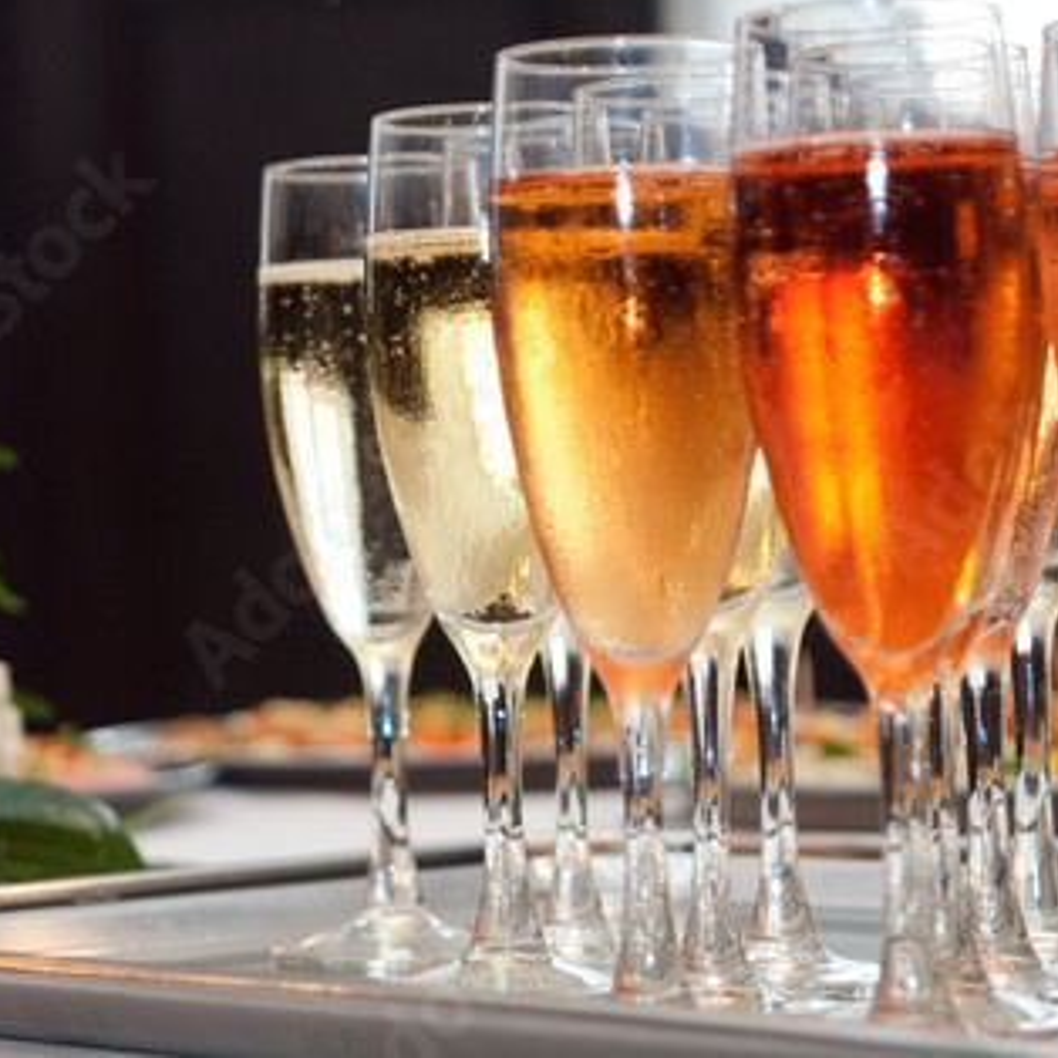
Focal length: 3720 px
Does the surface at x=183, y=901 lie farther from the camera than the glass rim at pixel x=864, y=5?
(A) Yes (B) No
A
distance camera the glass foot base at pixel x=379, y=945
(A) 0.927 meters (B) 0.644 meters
A
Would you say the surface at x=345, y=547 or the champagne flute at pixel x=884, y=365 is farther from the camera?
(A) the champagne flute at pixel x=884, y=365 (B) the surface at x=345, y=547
B
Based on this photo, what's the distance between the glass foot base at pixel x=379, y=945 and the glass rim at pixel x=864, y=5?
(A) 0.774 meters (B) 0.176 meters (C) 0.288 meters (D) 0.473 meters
C
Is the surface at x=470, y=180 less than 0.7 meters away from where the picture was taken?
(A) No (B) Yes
A
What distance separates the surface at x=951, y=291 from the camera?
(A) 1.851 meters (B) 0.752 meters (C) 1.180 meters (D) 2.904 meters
B
